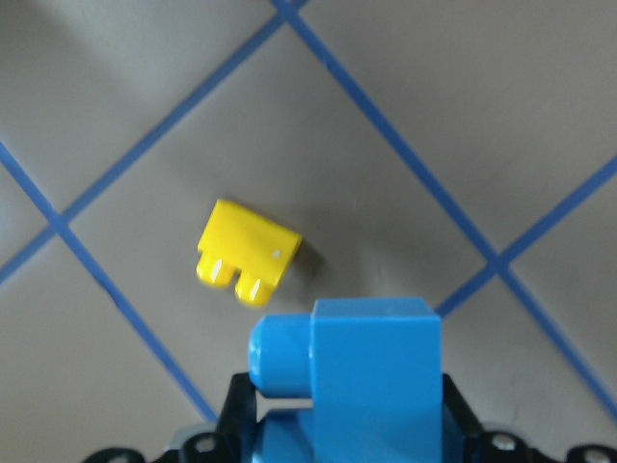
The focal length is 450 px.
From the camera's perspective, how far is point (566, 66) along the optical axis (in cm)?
32.1

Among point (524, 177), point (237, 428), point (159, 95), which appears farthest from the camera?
point (159, 95)

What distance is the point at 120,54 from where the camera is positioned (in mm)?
354

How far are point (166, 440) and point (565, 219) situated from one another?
0.35 meters

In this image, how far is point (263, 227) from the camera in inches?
12.38

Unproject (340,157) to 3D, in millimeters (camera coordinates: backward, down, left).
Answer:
(-334, -57, -22)

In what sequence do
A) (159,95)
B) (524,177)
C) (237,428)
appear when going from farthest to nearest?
(159,95), (524,177), (237,428)

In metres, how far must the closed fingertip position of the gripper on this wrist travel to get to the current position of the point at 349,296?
0.17

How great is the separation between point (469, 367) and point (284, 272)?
0.15 meters

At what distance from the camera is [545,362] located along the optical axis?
1.082 feet

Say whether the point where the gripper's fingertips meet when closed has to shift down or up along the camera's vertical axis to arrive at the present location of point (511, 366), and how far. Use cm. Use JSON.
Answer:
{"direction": "down", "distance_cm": 4.1}

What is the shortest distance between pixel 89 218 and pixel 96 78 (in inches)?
4.40

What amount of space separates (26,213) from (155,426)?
0.20 metres

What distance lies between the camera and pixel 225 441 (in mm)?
112

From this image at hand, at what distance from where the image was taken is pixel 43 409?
0.37 metres

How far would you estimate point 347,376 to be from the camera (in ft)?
0.41

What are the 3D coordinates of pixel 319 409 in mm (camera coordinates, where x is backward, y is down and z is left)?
(-126, 50, -2)

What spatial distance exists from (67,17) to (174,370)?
0.29 meters

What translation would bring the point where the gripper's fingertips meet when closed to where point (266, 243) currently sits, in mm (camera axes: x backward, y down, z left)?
(-153, -50, 44)

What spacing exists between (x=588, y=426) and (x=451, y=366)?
0.362 feet

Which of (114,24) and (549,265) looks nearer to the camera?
(549,265)

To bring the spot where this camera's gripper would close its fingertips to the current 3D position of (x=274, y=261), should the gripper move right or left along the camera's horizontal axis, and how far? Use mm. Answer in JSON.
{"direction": "left", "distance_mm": 38}

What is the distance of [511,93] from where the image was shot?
0.33 metres

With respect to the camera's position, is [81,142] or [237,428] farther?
[81,142]

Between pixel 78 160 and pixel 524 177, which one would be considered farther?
pixel 78 160

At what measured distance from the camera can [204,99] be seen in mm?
347

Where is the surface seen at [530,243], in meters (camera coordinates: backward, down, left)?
(-0.327, 0.007, -0.161)
